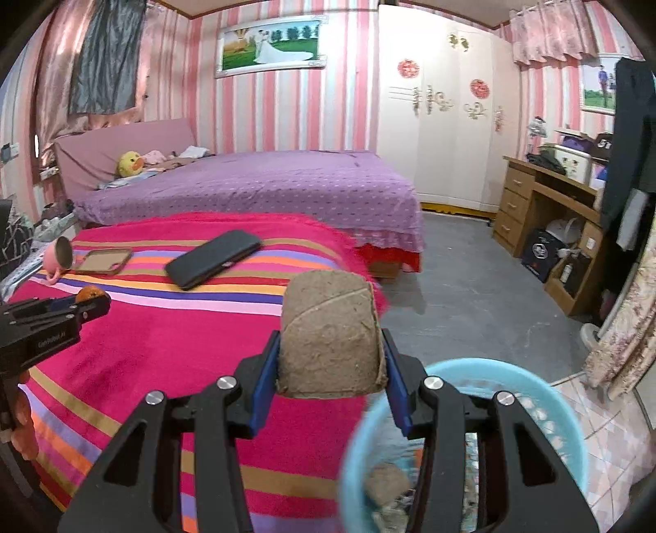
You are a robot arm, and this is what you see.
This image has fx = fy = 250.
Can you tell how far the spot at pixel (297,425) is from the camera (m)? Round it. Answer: 0.17 metres.
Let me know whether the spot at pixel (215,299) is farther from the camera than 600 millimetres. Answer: Nope.
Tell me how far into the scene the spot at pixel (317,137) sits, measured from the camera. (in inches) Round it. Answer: 103 inches.
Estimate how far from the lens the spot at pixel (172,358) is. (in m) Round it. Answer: 0.20 metres.
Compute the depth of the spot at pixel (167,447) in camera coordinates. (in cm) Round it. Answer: 5 centimetres.
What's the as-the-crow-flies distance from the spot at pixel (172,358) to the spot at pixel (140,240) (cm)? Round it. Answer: 36 centimetres.
